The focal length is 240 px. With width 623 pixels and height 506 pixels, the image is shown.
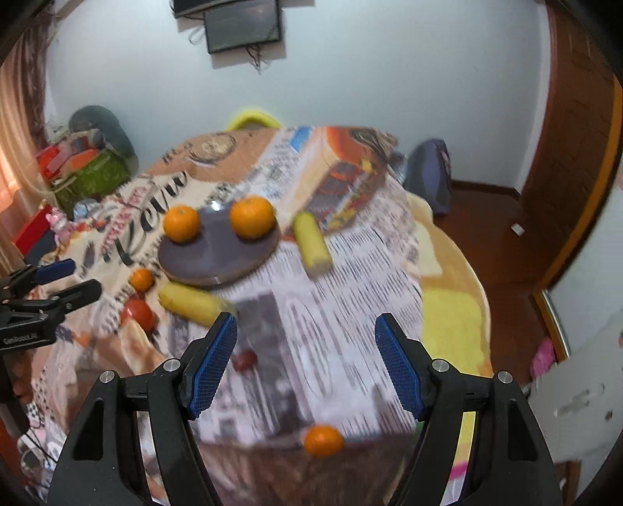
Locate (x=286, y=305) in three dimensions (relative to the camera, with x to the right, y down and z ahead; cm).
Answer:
(-2.1, 5.6, 28.2)

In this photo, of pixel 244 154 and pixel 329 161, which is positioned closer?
pixel 329 161

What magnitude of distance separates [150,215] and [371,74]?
1282mm

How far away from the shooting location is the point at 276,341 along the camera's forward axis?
0.247 metres

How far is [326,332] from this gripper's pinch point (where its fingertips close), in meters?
0.130

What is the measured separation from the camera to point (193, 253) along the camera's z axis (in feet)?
1.120

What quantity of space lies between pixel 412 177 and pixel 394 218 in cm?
108.9

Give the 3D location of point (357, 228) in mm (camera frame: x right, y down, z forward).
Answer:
(81, -45, 362)

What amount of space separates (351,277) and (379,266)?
0.141 ft

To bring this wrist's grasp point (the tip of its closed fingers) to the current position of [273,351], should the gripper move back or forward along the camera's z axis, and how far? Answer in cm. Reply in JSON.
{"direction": "forward", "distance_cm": 10.9}

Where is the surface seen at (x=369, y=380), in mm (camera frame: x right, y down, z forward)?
(64, 120, 209)

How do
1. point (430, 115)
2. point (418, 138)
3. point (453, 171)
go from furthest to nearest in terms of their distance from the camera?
1. point (453, 171)
2. point (418, 138)
3. point (430, 115)

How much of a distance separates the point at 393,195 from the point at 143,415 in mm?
518

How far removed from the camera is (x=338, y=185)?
0.446 m

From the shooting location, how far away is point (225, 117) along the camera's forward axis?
118.8 cm

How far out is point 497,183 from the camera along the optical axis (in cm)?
142.7

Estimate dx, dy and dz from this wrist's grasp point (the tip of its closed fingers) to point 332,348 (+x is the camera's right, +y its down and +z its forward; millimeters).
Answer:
(28, 57, 106)

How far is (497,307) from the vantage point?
2.803 ft

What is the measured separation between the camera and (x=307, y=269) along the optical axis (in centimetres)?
29.5

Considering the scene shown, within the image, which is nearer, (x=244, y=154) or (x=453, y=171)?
(x=244, y=154)

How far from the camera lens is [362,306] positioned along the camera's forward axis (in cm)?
27.2

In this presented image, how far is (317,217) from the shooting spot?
38.6 cm

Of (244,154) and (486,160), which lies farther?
(486,160)

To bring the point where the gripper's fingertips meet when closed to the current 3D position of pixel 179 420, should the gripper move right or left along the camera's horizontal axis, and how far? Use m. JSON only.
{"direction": "left", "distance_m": 0.034}

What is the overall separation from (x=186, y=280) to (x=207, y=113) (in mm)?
1311

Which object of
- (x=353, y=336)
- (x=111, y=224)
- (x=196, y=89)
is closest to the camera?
(x=353, y=336)

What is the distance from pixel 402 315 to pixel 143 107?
67.71 inches
